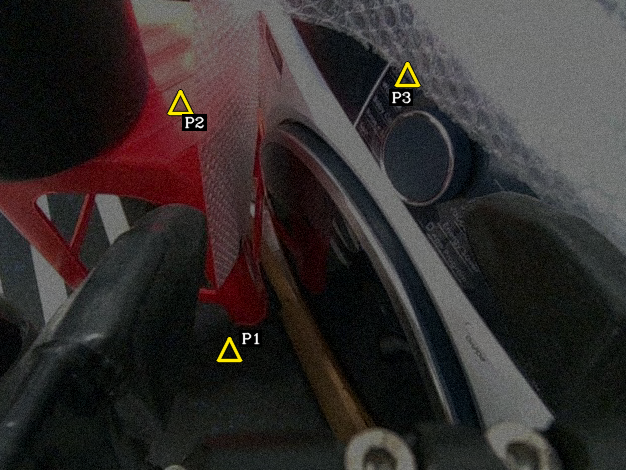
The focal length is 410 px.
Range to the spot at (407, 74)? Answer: Approx. 16.9cm
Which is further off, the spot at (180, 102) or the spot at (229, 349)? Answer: The spot at (229, 349)
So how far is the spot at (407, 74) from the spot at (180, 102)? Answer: Approx. 29.8cm
